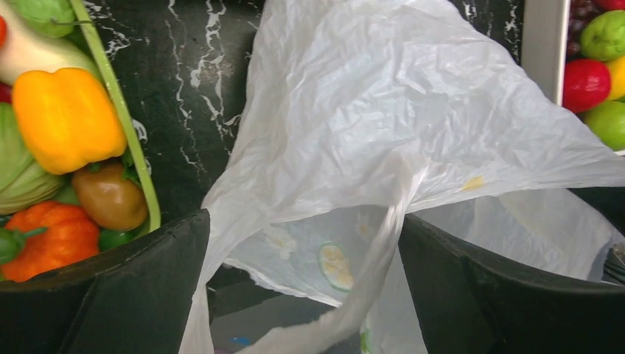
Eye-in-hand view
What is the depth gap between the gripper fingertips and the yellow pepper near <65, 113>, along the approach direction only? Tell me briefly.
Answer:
Approx. 4.6 inches.
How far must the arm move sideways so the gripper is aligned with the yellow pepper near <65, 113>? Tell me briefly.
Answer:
I'd say 7.4 inches left.
